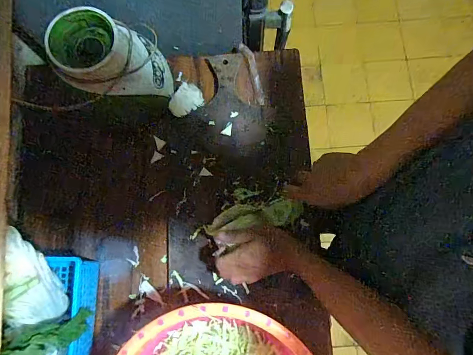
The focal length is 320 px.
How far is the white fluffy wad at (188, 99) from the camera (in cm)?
64.5
